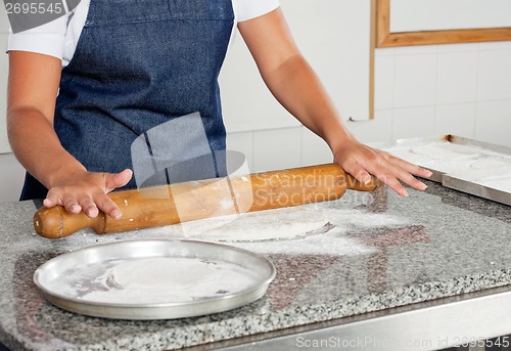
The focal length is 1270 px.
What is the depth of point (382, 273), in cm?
184.4
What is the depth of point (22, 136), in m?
2.125
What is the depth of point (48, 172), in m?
2.015
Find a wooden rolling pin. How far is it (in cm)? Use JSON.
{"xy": [205, 201], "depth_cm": 205.5}
